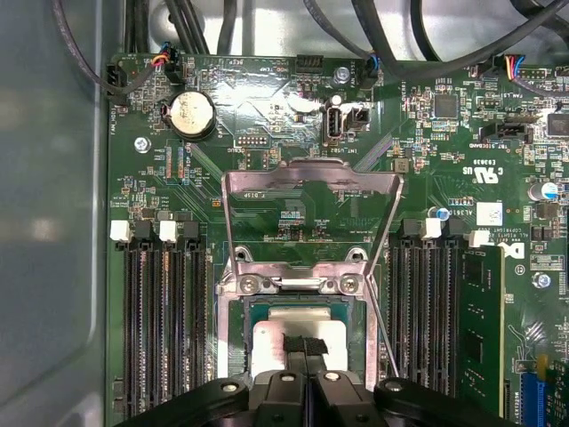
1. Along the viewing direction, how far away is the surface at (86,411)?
0.154 m
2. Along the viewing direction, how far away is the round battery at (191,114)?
0.162 m
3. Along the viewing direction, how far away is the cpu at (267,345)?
0.157 m
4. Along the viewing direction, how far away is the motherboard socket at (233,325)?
0.166 m
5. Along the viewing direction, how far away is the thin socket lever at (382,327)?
0.169 m
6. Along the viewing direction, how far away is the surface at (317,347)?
0.139 m
